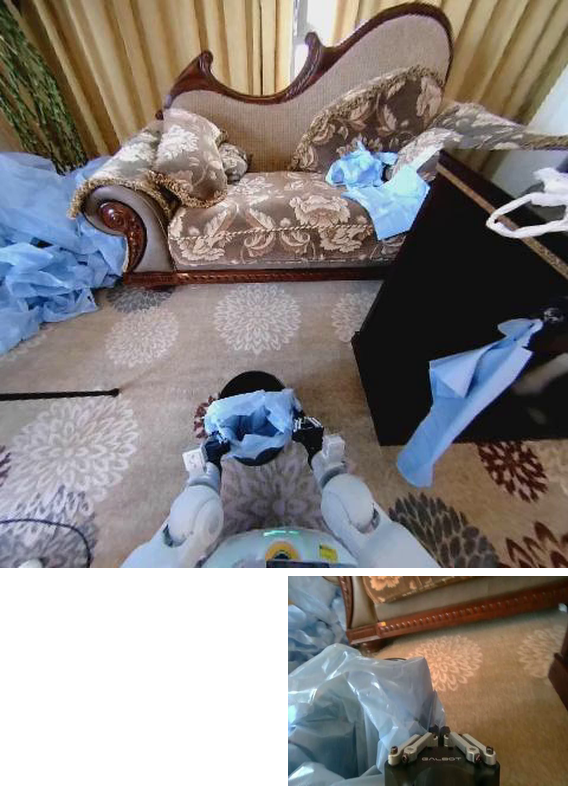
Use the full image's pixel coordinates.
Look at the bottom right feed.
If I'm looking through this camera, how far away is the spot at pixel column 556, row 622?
Its depth is about 28.8 inches.

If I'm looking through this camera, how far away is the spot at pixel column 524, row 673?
Its depth is about 22.3 inches.

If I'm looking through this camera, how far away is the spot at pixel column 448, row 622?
Its depth is about 32.5 inches.

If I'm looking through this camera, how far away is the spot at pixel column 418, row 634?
Its depth is about 41.9 inches.

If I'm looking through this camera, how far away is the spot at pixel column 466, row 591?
Its depth is about 29.3 inches.

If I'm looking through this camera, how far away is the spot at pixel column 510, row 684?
Its depth is about 21.5 inches.

